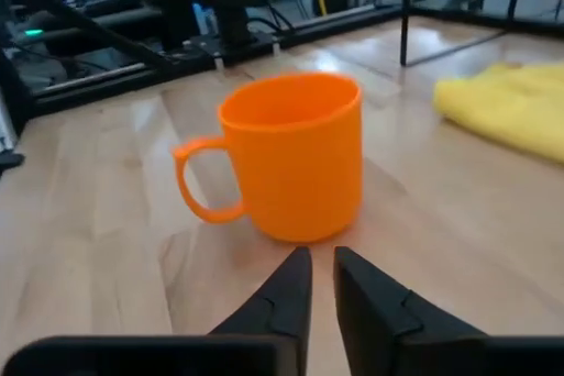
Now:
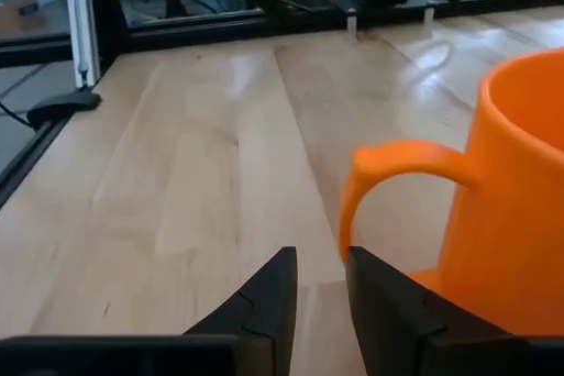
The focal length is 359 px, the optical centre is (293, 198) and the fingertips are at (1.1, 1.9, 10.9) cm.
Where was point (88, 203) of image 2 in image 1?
[37, 225]
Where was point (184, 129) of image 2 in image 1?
[98, 165]
